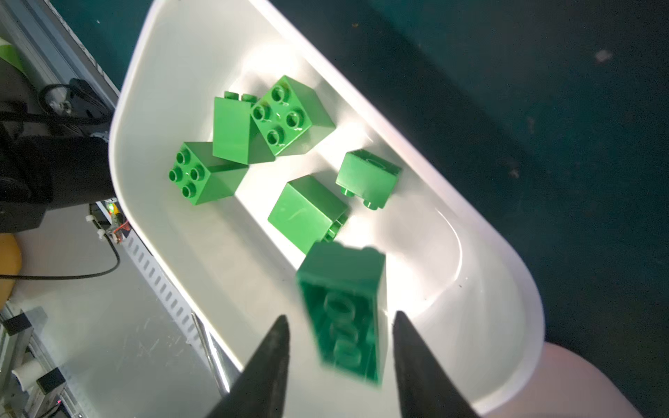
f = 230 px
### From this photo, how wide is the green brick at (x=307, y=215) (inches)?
1.7in

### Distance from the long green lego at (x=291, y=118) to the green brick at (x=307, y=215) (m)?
0.055m

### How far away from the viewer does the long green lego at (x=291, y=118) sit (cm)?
13.3cm

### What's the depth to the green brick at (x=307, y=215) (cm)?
14.7cm

